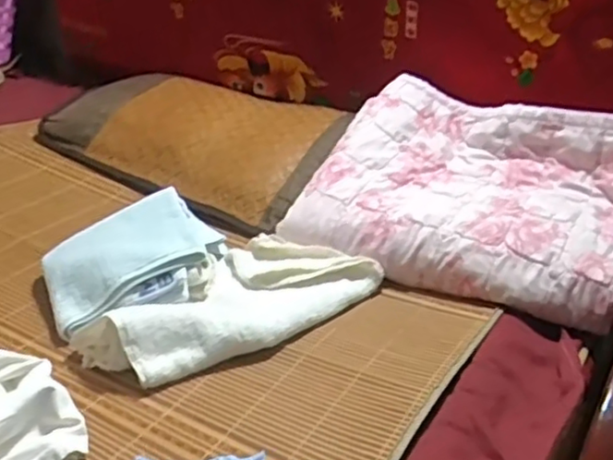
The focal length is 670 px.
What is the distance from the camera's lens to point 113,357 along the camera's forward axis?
713 mm

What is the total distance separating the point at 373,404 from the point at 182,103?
28.74 inches

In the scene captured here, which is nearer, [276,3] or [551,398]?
[551,398]

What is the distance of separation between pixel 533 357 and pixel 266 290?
314 mm

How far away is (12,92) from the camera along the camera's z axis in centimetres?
152.8

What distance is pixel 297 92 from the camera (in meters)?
1.26

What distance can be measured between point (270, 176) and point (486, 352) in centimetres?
44.9

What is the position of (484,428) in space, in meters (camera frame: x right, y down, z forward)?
(0.167, 0.186, 0.626)

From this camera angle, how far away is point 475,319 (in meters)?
0.78

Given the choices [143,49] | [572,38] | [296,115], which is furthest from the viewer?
[143,49]

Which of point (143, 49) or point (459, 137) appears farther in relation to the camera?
point (143, 49)

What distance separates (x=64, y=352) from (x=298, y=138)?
1.693 ft

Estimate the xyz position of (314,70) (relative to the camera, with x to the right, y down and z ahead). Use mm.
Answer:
(15, -295, 1251)

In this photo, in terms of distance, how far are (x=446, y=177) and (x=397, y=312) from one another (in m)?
0.24

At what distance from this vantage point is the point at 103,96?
4.368ft

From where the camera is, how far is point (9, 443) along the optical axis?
24.09 inches

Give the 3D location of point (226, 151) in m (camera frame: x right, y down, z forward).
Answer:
(-0.128, -0.127, 1.089)

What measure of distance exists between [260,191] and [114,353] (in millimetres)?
370

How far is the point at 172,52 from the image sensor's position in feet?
4.58

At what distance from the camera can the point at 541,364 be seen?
2.359ft

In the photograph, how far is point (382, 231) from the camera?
34.18 inches

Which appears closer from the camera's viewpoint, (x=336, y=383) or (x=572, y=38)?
(x=336, y=383)

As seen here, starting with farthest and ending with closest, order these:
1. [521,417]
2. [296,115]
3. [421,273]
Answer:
[296,115] > [421,273] > [521,417]
